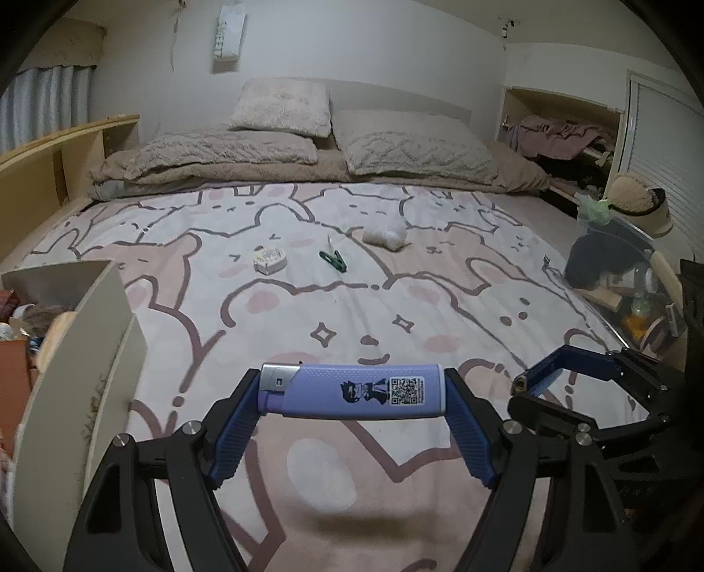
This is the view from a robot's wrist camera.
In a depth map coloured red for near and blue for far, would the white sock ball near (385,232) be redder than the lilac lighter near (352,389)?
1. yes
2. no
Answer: 2
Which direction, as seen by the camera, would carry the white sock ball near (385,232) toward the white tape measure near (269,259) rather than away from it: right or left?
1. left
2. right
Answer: 1
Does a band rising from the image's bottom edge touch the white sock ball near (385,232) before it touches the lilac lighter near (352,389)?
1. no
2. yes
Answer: 1
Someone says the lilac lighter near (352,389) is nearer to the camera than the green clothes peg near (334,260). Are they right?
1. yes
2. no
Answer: 1
